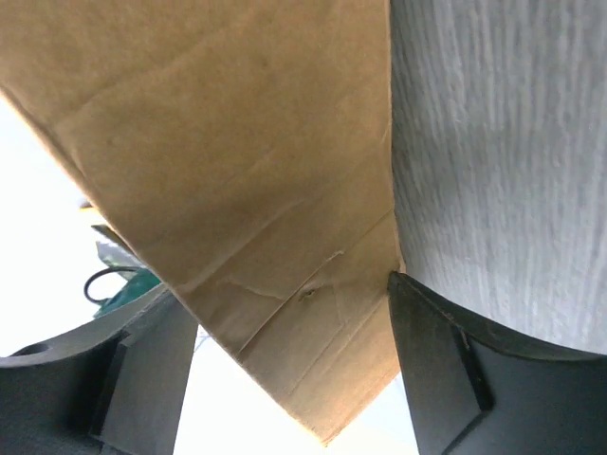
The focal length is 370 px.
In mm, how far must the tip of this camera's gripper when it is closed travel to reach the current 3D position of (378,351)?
62

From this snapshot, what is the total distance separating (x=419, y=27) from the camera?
0.100 metres

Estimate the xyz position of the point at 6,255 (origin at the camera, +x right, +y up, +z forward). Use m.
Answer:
(-0.453, -0.039, 0.560)

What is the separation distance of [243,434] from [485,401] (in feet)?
2.288

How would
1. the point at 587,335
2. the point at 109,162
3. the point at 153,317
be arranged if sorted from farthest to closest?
the point at 587,335 > the point at 153,317 > the point at 109,162

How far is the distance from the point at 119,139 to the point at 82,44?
1.6 centimetres

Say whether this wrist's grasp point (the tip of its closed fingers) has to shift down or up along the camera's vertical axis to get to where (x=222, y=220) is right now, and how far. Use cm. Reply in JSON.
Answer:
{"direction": "up", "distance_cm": 2.0}

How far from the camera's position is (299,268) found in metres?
0.115

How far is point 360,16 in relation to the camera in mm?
88

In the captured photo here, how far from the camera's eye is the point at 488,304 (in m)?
0.173

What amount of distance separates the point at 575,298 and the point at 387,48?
0.118m

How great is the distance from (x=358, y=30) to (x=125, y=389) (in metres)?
0.097

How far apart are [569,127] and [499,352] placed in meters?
0.069

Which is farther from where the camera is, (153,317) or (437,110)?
(437,110)

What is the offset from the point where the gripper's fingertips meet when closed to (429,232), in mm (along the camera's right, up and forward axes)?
(57, 17, 11)

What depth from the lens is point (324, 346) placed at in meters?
0.145

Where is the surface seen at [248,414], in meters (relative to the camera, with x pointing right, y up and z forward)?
(-0.102, -0.343, 0.685)

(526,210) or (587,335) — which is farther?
(587,335)

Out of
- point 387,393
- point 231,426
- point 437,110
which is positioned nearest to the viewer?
point 437,110

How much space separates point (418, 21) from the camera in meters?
0.099

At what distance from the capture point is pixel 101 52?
0.060 m

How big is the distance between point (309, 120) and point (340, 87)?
0.012 metres

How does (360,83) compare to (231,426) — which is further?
(231,426)

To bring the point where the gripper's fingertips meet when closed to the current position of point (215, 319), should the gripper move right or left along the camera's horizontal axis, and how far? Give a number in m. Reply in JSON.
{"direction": "left", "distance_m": 0.021}

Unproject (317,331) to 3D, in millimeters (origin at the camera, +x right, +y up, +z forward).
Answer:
(5, -37, 137)

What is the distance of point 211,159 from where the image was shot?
3.15 inches

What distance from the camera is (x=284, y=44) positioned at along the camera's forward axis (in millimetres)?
78
